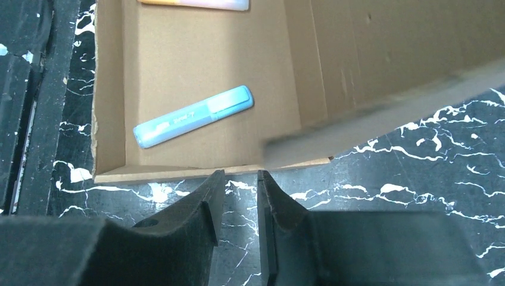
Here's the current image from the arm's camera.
Query: Edge to edge, how wide is the blue marker (mm)? Number only.
Result: 23
Query: How long is the blue marker in reality (mm)? Number only.
Result: 117
Query: distance camera the blue marker
I need it in mm. Number only.
Result: 254
Query: Depth reading at the box (mm)? Number only.
Result: 261
